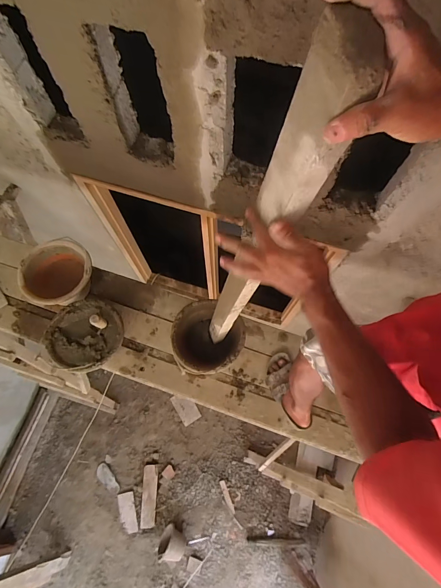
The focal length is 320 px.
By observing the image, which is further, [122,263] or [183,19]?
[122,263]

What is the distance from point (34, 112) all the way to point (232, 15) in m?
0.840

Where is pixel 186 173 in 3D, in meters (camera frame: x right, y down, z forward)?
(-0.116, -0.411, 1.096)

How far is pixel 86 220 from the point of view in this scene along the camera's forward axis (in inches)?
78.88

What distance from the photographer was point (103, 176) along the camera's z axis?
4.293 ft

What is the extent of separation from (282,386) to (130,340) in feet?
2.027

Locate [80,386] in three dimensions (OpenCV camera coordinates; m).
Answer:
(-1.047, 0.693, 2.418)

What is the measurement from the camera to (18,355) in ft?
6.071

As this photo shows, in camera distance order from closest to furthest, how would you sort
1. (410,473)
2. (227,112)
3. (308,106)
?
(410,473)
(308,106)
(227,112)

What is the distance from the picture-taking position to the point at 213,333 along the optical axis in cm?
111.8

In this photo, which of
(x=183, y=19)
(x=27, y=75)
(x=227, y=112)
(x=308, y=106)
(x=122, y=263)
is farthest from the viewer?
(x=122, y=263)

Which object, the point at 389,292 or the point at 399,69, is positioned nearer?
the point at 399,69

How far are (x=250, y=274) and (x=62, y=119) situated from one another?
1.159 meters

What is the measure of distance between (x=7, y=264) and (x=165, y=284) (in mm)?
1211

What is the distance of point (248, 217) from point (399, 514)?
0.369 metres

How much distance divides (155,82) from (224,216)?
49.0 cm

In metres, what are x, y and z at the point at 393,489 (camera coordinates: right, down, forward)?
(0.121, 0.137, 0.226)

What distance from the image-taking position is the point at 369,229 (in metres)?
1.041

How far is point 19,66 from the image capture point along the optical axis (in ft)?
3.319

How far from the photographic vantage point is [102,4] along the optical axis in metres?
0.653

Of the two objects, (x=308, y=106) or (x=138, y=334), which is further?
(x=138, y=334)

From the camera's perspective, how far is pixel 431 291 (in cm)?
128.0

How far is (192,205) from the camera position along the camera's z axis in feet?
4.194
